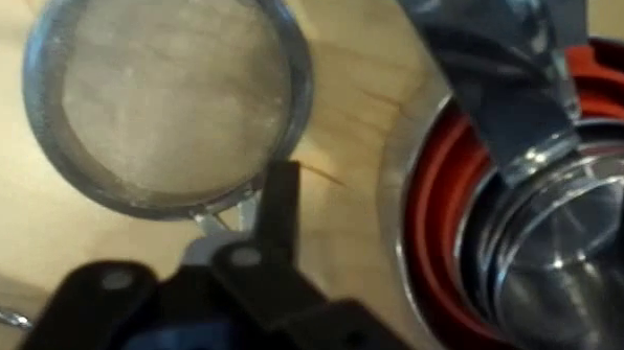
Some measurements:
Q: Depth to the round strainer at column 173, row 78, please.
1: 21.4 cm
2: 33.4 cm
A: 1
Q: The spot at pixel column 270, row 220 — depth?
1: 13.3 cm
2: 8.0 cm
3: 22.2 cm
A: 1
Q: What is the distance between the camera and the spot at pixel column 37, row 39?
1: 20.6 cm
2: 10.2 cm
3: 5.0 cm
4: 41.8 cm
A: 1
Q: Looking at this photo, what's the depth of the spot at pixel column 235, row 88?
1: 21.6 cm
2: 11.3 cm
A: 1
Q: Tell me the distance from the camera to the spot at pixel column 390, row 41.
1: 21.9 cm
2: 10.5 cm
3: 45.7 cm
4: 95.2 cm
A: 1
